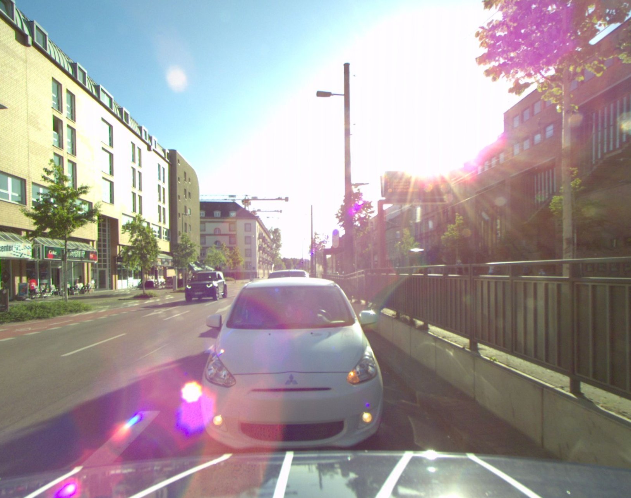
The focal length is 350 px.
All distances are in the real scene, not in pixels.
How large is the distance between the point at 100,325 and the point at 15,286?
1489 cm

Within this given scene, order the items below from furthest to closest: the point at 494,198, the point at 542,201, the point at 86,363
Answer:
the point at 494,198 > the point at 542,201 > the point at 86,363

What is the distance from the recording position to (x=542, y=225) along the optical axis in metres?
45.7

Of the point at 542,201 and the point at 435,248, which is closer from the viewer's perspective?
the point at 542,201

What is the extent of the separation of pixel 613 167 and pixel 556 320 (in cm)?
4237

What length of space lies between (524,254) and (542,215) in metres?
6.77

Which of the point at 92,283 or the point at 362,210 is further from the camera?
the point at 92,283

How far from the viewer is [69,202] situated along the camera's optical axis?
17.8m

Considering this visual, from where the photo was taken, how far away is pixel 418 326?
5.64 m

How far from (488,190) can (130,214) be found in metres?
47.7

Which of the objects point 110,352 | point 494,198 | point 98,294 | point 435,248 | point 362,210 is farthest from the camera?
point 435,248

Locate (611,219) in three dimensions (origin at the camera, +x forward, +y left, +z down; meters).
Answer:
(32.02, -24.76, -2.36)

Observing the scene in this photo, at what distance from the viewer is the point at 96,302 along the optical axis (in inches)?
858

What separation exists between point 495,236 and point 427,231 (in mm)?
21166

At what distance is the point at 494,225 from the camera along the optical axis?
178 ft

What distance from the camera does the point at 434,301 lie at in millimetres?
5113

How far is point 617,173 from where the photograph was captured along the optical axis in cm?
3601

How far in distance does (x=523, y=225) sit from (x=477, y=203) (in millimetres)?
9623

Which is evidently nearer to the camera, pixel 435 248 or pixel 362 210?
pixel 362 210

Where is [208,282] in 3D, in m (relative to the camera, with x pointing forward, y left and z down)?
(21.65, 6.86, 2.16)

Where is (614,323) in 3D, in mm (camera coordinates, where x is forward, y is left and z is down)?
(2276, -1818, 467)

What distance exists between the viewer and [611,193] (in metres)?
32.2

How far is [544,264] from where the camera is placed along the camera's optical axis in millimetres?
40080
